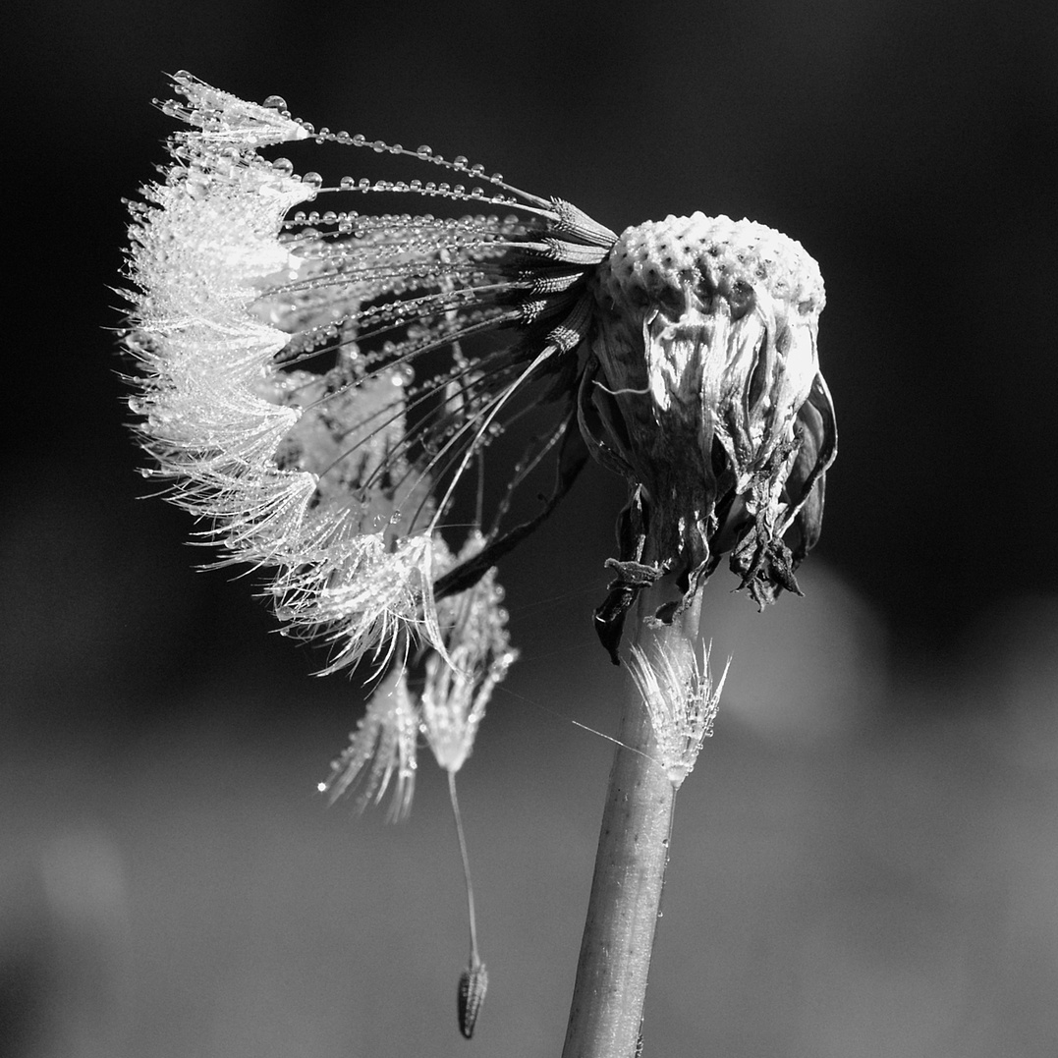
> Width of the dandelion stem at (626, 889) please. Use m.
0.003
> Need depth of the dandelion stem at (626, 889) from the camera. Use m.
0.105
